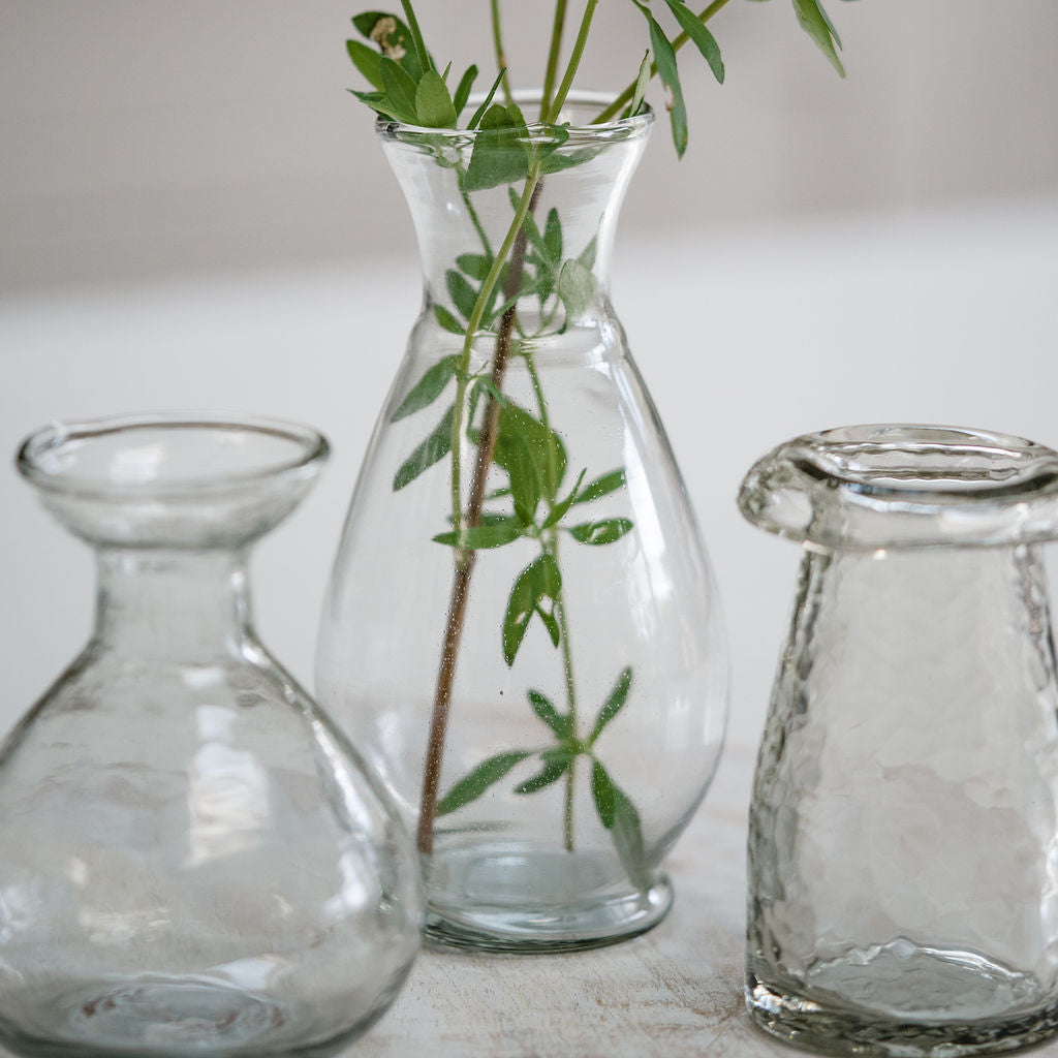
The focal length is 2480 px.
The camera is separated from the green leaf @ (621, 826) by 0.384 metres.
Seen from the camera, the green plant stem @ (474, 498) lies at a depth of 0.376 metres.
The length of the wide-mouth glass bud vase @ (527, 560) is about 0.129 metres.
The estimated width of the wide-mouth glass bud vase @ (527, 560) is 0.056 metres.
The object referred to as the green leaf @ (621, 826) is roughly 0.021 metres long.
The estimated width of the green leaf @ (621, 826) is 0.005 metres.
